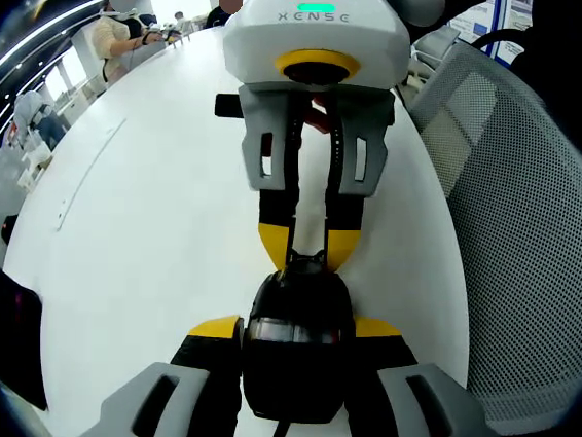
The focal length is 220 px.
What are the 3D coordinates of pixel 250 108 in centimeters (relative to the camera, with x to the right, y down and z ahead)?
(-2.4, -6.4, 11.4)

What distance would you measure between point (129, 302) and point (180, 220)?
0.346ft

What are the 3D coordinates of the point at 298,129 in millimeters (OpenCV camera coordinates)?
(4, -56, 128)

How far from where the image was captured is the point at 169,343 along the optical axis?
0.471ft

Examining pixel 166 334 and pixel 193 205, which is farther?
pixel 193 205

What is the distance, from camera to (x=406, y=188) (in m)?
0.21

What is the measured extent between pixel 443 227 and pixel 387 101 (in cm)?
15.8

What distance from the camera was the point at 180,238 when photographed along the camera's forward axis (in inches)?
7.73

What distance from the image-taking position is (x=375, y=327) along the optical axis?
3.52 inches

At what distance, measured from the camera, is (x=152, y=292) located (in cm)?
16.8

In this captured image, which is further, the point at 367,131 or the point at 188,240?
the point at 188,240

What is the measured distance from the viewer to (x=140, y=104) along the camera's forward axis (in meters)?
0.40

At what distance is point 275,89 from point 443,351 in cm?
23.6

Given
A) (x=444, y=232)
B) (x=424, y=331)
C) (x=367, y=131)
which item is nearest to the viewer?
(x=367, y=131)

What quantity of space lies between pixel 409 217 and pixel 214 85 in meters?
0.43

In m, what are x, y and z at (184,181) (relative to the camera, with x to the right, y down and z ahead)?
(-0.127, -0.044, 0.235)

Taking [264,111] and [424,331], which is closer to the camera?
[264,111]

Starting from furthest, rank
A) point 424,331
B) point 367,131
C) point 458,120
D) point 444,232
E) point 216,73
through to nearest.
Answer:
point 216,73, point 458,120, point 444,232, point 424,331, point 367,131

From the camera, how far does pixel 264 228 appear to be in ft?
0.48

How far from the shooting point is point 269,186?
0.13 m

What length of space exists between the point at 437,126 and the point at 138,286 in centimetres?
43.1

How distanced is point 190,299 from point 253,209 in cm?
10.3

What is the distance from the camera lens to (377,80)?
0.228 feet
